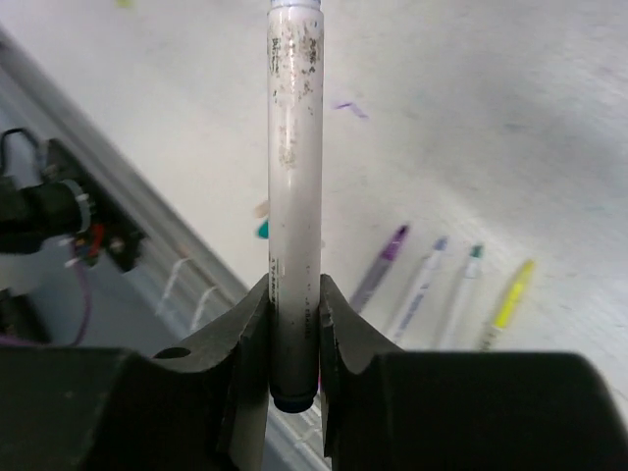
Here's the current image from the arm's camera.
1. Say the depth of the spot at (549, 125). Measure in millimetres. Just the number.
201
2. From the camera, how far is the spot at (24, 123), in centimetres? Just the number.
52.9
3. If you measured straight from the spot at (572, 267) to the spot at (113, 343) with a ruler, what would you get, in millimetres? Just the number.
565
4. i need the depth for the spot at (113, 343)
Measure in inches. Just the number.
21.6
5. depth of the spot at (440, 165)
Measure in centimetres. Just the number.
23.7
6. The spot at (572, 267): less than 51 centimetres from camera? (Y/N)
Y
